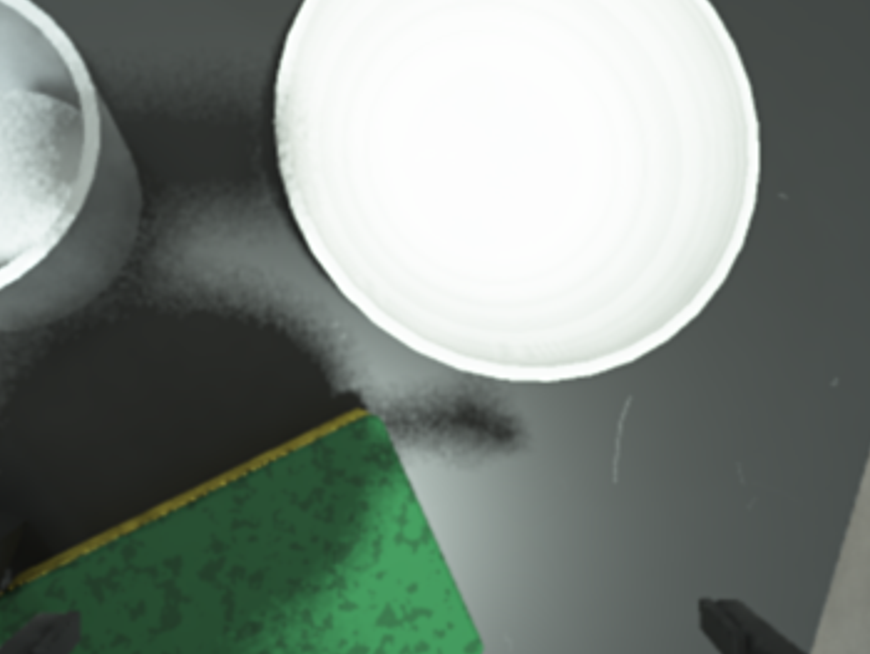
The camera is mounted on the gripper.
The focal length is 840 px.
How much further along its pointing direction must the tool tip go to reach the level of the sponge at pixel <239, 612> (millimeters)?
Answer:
62
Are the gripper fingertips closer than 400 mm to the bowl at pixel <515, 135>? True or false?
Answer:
True.
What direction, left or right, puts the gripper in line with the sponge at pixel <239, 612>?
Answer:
left
